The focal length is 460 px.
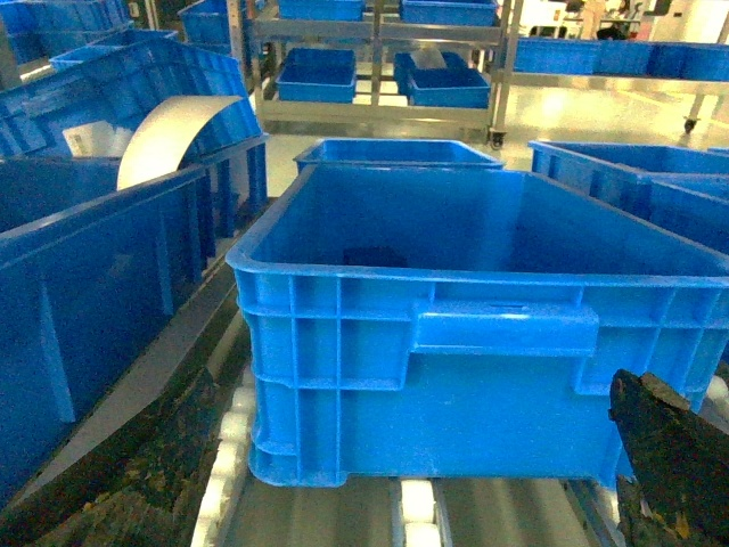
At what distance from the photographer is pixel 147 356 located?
1.432 ft

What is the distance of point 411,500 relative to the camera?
12.48 inches

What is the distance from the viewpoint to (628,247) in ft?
1.300

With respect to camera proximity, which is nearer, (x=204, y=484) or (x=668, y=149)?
(x=204, y=484)

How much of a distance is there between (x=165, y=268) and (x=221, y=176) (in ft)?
0.912

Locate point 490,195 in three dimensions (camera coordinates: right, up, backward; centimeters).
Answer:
(16.3, 12.6, -65.0)

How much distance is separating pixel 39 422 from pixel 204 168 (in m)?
0.373

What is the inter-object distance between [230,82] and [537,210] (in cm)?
64.4

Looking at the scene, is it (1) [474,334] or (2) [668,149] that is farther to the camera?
(2) [668,149]

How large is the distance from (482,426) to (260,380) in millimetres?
147

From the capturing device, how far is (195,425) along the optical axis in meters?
0.088

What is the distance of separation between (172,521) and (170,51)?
0.717m

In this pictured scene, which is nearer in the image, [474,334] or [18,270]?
[474,334]

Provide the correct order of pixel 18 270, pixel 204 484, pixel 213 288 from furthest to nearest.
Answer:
pixel 213 288 → pixel 18 270 → pixel 204 484

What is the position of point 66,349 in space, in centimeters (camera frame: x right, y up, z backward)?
(-23.2, -4.9, -34.6)

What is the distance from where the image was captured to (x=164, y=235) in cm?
50.1

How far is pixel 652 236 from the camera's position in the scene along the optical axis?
0.367 metres

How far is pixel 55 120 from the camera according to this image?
2.066 ft

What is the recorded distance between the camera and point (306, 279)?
0.257 m

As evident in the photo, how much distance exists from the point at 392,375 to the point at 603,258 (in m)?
0.267

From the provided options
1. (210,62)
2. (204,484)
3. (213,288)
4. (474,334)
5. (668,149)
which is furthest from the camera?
(668,149)

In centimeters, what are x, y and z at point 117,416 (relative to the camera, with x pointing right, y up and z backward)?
(-19.9, -10.2, -35.5)

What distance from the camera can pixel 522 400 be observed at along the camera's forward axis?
0.965ft
